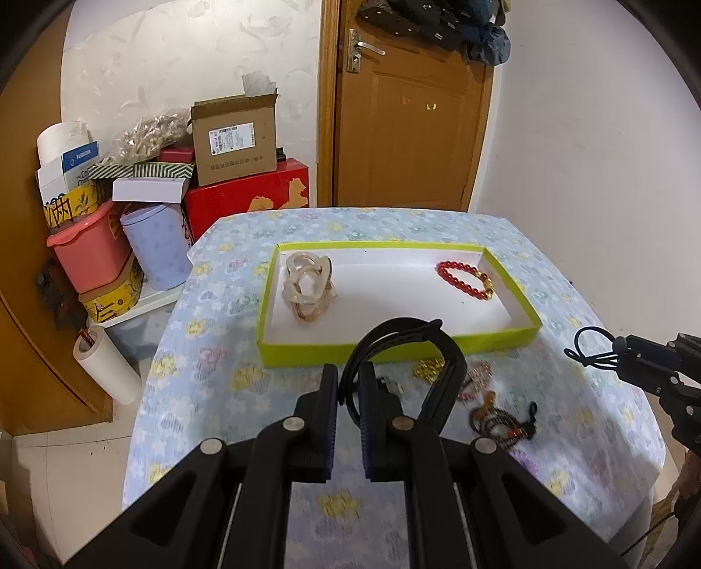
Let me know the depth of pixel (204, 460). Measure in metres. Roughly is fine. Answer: Roughly 0.06 m
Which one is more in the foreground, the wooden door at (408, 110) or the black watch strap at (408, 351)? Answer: The black watch strap
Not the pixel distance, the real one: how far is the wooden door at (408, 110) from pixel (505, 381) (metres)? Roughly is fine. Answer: Roughly 1.06 m
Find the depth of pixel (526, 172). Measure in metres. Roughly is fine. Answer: Roughly 1.01 m
